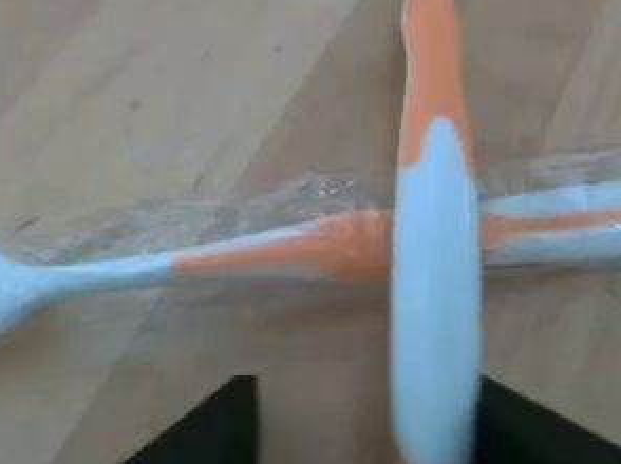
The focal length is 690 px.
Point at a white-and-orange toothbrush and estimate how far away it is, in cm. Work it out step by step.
Position in the image: (438, 249)
Opposite edges: (393, 232), (478, 232)
Size in pixels = 478 − 393 = 85 px
Actual size ≈ 1.3 cm
Depth = focal length × actual size ÷ size in pixels = 690 × 1.3 ÷ 85 = 10.6 cm
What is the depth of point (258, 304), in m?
0.119
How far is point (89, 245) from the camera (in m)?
0.122
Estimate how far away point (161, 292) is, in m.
0.119
